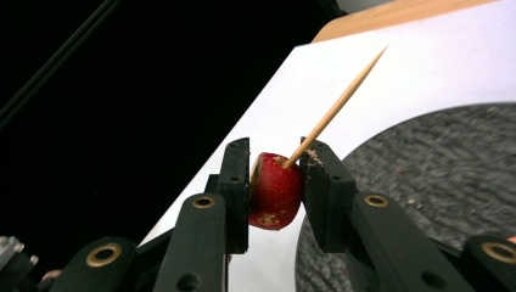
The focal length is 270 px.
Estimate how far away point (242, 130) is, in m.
0.498
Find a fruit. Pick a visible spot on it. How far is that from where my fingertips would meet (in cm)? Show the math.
Where the fingertips would meet: pixel (278, 161), depth ≈ 11.2 cm
Fruit: pixel (276, 180), depth ≈ 9.3 cm
Forward = object depth − fingertip depth = 9.3 − 11.2 = -1.9 cm
Right of the fingertips ≈ -0.2 cm
Down from the fingertips ≈ 0.6 cm
Distance = √(forward² + right² + down²) = √((-1.9)² + (-0.2)² + 0.6²) = 2.0 cm
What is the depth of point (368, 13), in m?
0.443
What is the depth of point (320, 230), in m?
0.083
